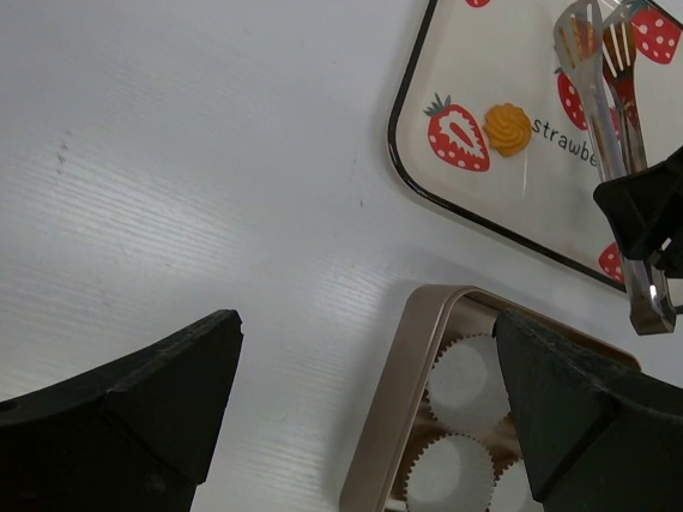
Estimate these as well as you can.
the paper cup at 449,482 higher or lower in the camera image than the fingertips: lower
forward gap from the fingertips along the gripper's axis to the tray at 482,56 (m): 0.28
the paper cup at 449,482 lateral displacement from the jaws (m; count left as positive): -0.05
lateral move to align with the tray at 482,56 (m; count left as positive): -0.08
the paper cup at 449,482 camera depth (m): 0.35
